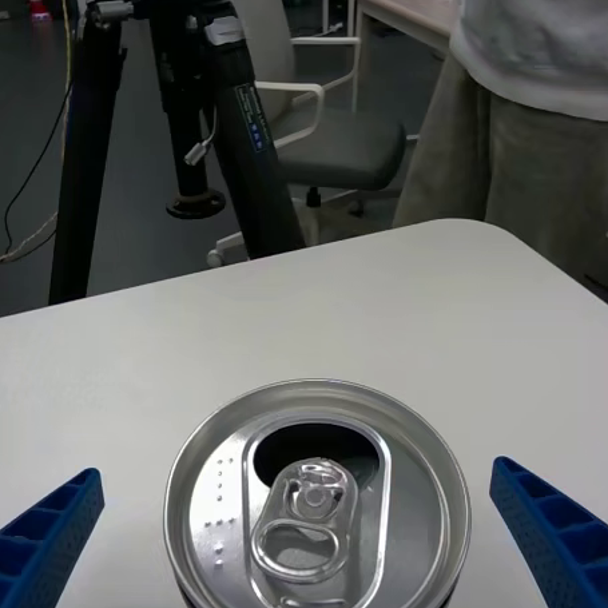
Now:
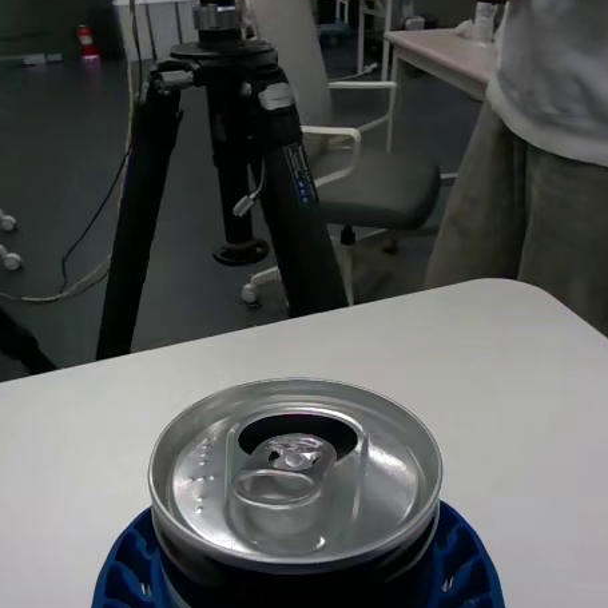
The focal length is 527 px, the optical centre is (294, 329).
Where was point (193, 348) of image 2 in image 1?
[136, 294]
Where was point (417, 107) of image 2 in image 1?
[383, 68]
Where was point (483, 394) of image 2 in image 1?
[440, 332]
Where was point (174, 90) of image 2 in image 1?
[113, 23]
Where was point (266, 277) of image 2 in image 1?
[231, 241]
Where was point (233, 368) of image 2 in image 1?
[178, 313]
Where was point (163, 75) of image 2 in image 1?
[100, 6]
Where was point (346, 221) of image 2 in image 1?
[311, 181]
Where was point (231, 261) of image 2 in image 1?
[186, 214]
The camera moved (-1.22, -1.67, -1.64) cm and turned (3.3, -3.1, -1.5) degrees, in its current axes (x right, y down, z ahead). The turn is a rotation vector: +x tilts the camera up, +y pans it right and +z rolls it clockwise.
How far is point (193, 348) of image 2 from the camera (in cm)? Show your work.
Same point in image 1: (136, 294)
Lens distortion: small
Without the rotation = (136, 294) rotated by (-3.3, 3.1, 1.5) degrees = (167, 321)
Shift in y = 321 - 348 = -27 px
Pixels from centre = 321 - 329 = -8 px
Depth = (focal length * move down - pixels from centre * move ahead) / shift = (527 * (-1.67) - (-8) * (-1.64)) / (-27) = (-880.09 - 13.12) / (-27) = -893.21 / (-27) = 33.1 cm
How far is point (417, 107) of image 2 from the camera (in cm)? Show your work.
Same point in image 1: (383, 68)
Lens distortion: small
Without the rotation = (383, 68) rotated by (-3.3, 3.1, 1.5) degrees = (416, 105)
Shift in y = 105 - 107 = -2 px, too small to triangulate
Estimated depth ≈ 390.4 cm
